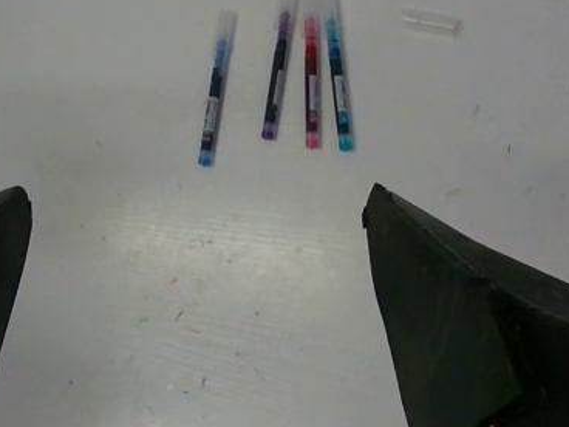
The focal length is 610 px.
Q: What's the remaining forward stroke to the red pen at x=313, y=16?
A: The red pen at x=313, y=16: 31.8 centimetres.
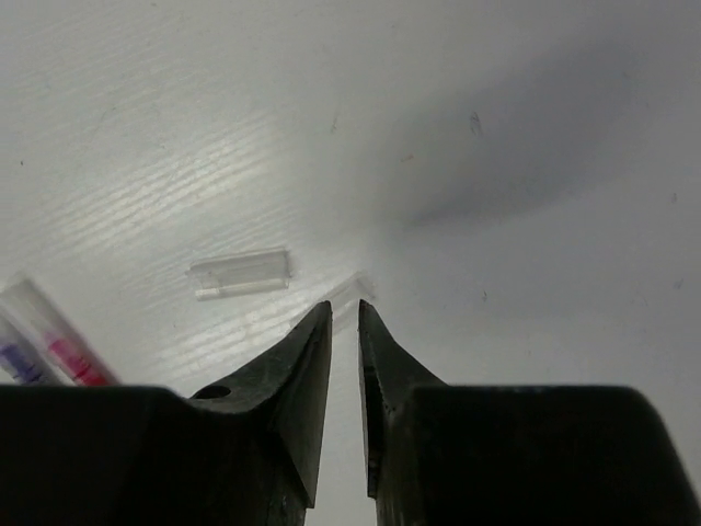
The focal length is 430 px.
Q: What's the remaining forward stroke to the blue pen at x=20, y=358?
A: The blue pen at x=20, y=358: 1.1 centimetres.
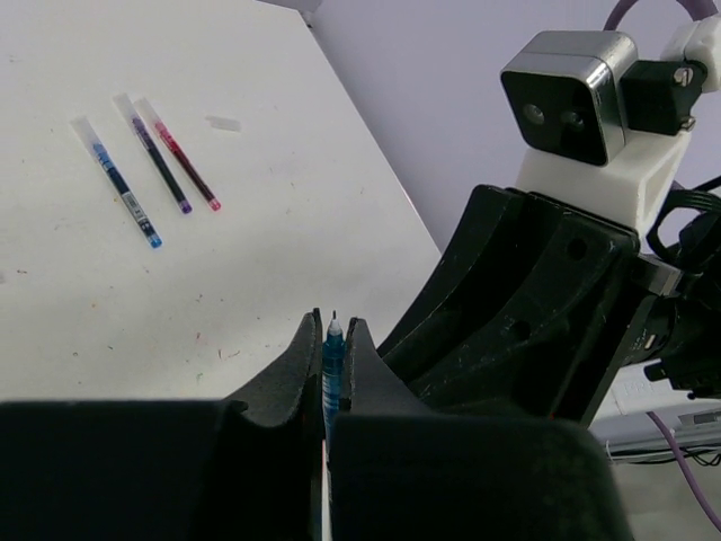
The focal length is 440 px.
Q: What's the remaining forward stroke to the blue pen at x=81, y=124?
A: The blue pen at x=81, y=124: 29.5 centimetres.
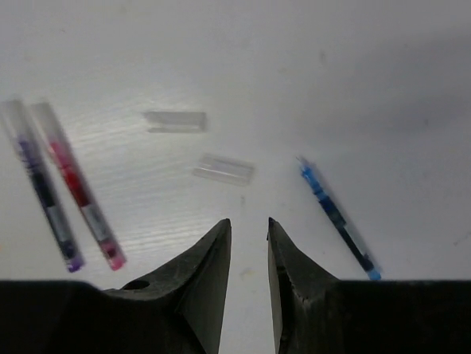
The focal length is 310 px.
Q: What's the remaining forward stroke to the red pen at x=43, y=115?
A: The red pen at x=43, y=115: 10.9 centimetres.
